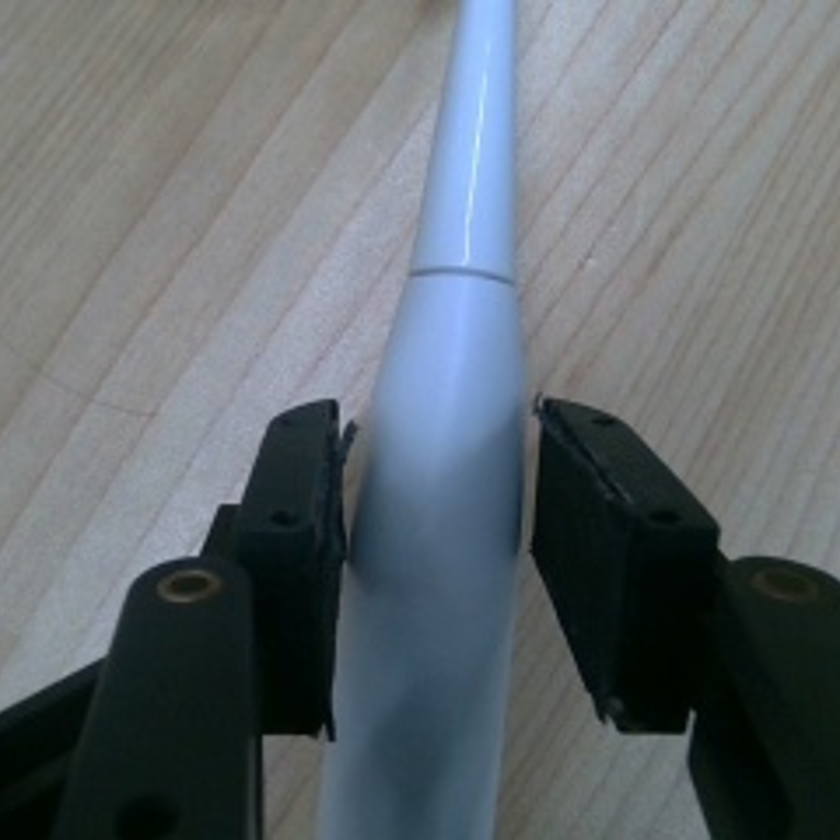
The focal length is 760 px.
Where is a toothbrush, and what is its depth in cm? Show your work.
Pixel: (435, 547)
Edge pixels: (373, 415), (523, 430)
Size in the image = √((523 − 373)² + (430 − 415)²) = 151 px
Actual size ≈ 1.9 cm
Distance = focal length × actual size ÷ size in the image = 760 × 1.9 ÷ 151 = 9.6 cm
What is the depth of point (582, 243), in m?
0.12
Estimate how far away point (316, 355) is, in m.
0.12
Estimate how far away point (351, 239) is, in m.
0.12
